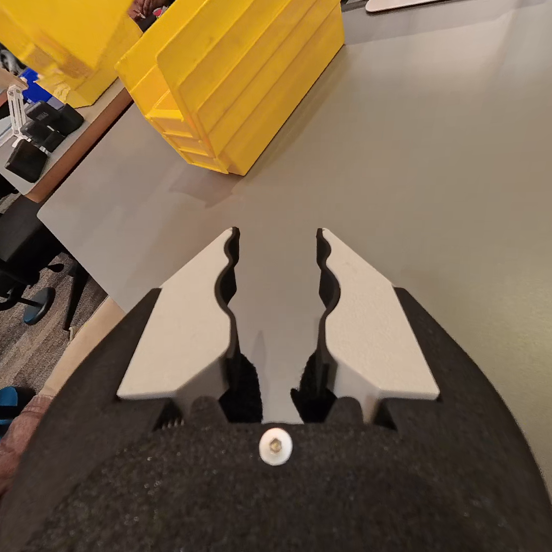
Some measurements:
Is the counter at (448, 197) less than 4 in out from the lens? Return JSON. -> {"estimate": false}
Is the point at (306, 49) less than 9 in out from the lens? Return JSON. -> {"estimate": false}
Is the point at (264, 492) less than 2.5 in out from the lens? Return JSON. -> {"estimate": true}
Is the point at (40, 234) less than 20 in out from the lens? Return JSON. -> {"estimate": false}
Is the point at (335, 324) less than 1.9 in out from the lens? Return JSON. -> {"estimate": false}
